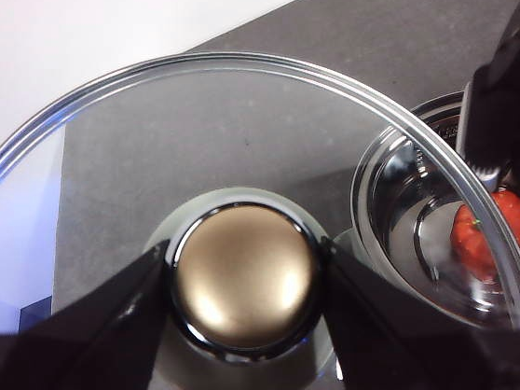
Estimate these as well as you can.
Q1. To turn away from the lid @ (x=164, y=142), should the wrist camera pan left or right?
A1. right

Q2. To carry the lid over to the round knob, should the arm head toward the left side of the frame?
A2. no

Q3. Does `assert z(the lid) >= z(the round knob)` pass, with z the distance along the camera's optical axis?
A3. yes

